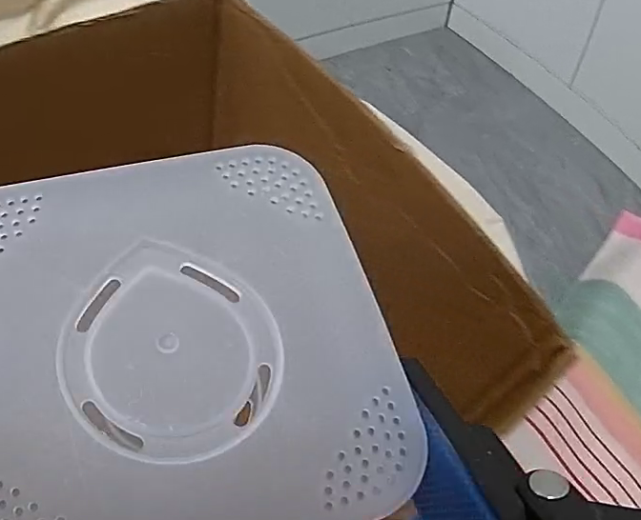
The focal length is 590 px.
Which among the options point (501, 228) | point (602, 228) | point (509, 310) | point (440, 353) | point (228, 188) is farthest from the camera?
point (602, 228)

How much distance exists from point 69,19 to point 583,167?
118.2 centimetres

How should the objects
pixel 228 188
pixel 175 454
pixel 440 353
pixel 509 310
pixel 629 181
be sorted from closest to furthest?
pixel 175 454
pixel 228 188
pixel 509 310
pixel 440 353
pixel 629 181

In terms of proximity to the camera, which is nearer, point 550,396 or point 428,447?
point 428,447

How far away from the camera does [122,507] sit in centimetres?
8.4

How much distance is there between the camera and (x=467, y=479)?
86 mm

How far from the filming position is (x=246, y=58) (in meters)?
0.321

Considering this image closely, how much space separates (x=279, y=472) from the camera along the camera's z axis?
0.304 feet

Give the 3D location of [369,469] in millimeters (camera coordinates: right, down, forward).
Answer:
(10, 36, 97)

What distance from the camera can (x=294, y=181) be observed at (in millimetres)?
117

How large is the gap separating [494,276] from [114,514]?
0.615 ft

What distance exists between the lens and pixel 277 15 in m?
1.191

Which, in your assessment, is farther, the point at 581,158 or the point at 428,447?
the point at 581,158

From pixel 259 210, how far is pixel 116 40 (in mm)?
233

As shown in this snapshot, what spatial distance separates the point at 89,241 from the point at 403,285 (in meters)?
0.210

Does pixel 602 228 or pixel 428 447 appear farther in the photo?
pixel 602 228

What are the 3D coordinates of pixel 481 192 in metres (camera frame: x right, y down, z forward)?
(0.335, -0.129, 1.174)

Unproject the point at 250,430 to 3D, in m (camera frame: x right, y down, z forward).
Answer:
(-0.011, 0.028, 0.094)

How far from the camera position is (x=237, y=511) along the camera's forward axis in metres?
0.088

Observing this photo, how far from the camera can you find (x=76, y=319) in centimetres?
9.4

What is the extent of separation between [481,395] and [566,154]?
118.6cm

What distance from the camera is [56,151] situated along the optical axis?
0.322m
